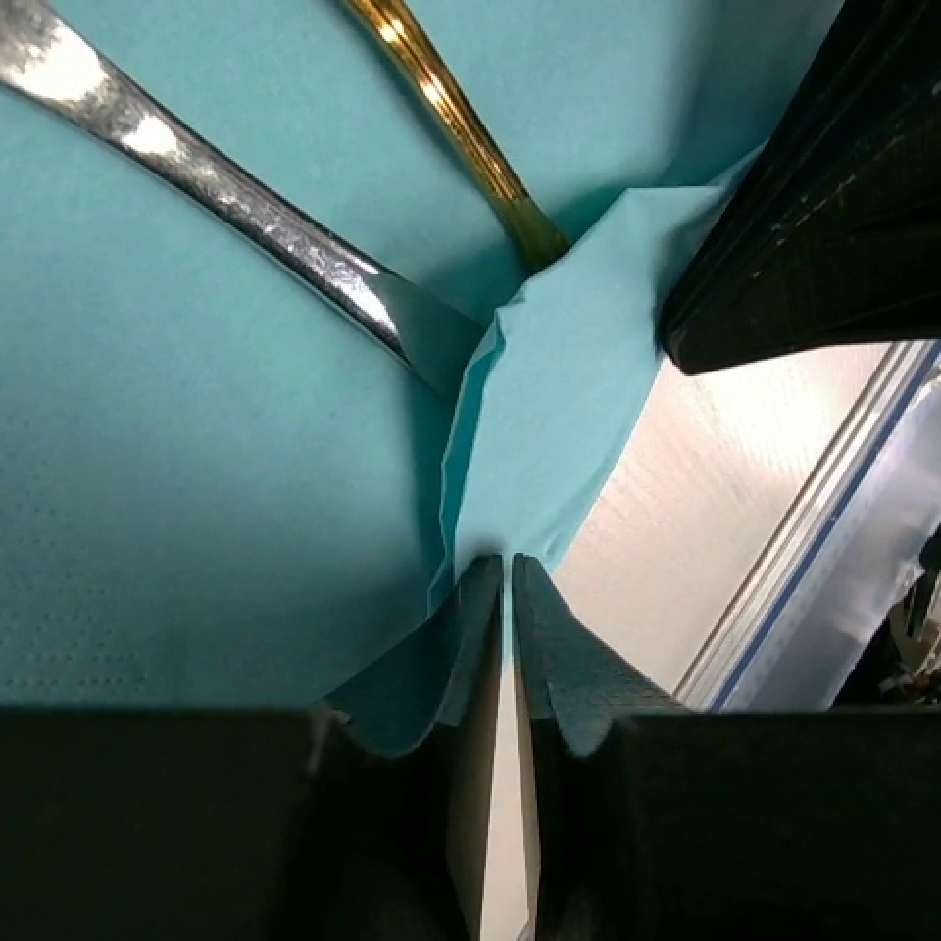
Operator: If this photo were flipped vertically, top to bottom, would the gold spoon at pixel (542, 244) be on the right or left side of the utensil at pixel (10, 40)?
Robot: right
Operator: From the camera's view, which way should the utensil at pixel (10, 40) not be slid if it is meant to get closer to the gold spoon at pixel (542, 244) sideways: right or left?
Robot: left
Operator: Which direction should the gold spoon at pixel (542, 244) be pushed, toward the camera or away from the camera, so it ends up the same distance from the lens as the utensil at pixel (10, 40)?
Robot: toward the camera
